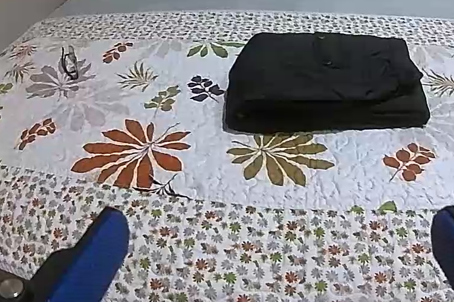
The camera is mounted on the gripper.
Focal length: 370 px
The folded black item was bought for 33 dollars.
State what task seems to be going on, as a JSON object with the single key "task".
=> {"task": "handling a folded black cloth item on a bed"}
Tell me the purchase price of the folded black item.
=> 33 dollars
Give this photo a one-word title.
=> Bedding
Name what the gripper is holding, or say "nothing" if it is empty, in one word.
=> Nothing
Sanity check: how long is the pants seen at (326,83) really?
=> 31.9 centimeters
